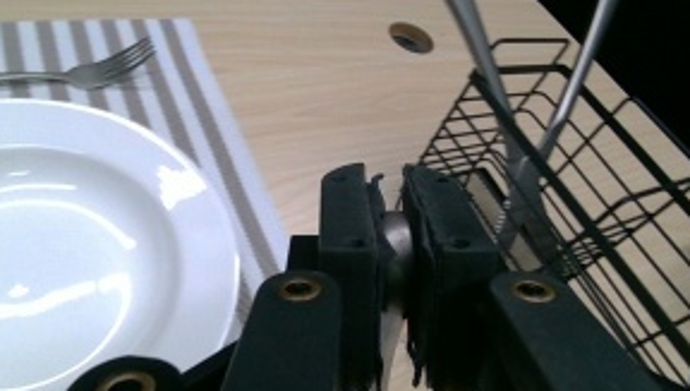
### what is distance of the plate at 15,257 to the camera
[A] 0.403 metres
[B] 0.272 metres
B

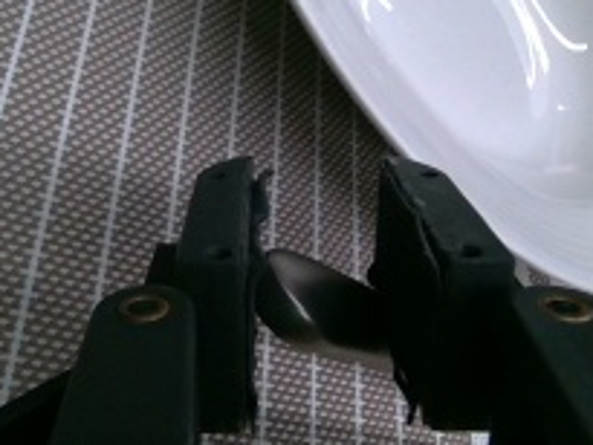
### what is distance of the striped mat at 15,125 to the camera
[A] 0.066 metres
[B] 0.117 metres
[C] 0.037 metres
B

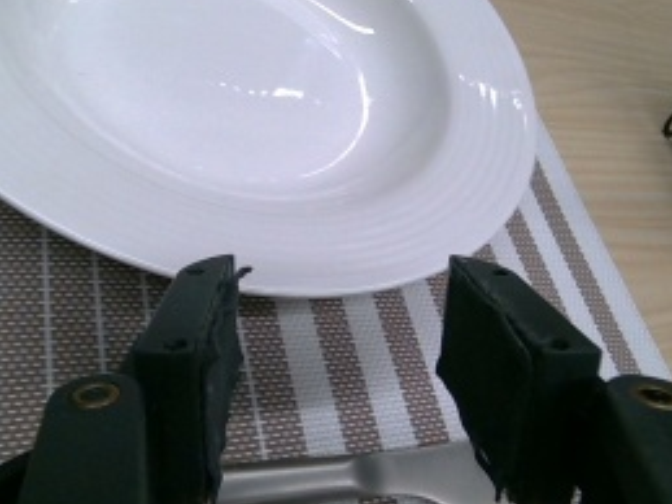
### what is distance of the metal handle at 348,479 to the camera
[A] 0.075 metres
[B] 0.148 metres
B

